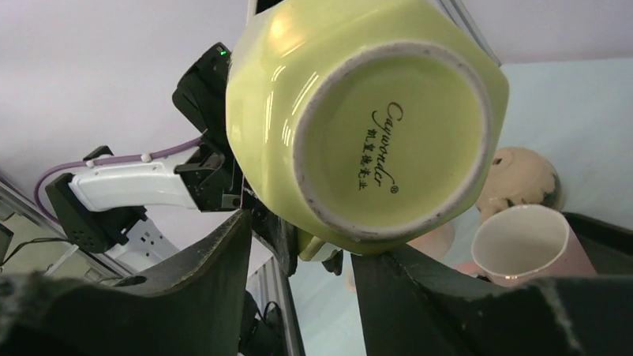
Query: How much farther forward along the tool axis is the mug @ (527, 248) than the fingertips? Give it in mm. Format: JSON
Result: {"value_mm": 73}
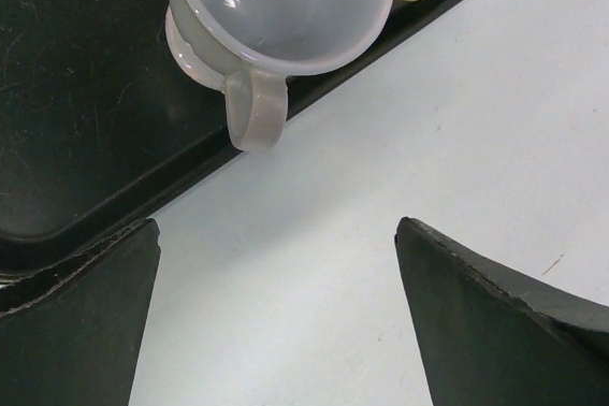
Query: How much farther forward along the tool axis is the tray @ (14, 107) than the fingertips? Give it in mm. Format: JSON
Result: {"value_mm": 77}
